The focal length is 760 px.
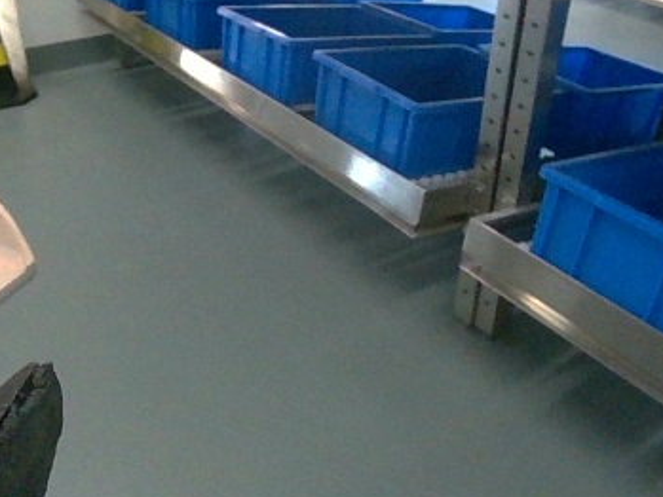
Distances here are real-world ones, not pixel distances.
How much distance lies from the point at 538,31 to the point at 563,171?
0.265m

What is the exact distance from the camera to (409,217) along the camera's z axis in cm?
156.0

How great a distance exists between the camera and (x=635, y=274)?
117.6cm

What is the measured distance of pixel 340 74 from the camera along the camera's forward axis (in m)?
1.668

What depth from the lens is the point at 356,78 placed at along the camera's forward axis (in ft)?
5.326

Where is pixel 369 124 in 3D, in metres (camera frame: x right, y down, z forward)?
(0.081, -0.270, 1.641)

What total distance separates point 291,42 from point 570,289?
3.028 feet

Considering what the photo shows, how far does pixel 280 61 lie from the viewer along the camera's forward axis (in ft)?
6.093

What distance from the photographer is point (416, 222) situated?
153.8 cm

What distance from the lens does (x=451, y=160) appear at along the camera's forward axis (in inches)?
62.58

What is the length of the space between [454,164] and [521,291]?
0.368 meters

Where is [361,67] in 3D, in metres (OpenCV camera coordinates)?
(0.071, -0.434, 1.801)

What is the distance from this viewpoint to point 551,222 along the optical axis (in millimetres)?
1294

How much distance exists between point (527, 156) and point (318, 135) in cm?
51.5

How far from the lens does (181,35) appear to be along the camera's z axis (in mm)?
2287

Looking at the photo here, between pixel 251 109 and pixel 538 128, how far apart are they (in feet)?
2.698

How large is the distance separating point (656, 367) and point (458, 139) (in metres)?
0.622

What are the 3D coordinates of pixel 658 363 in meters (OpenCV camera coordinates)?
(0.482, 0.170, 1.148)
